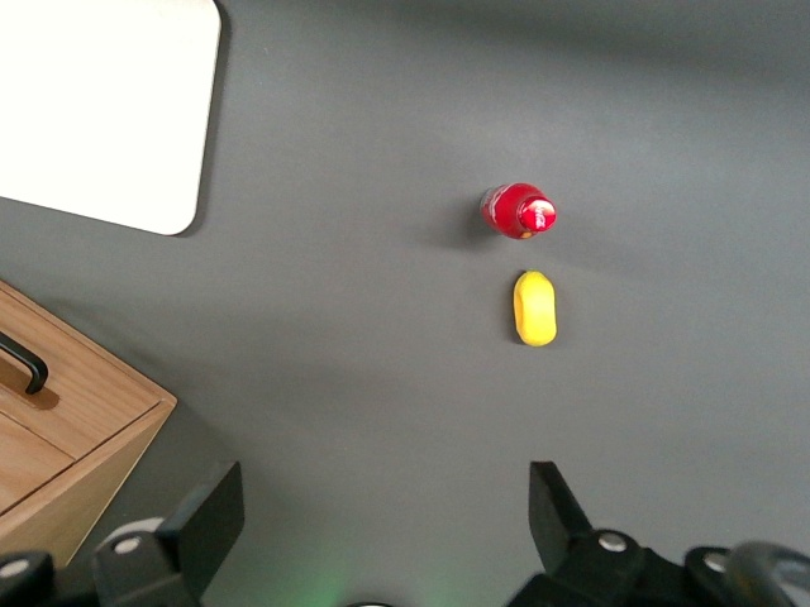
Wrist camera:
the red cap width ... 0.03 meters
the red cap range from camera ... 0.38 meters
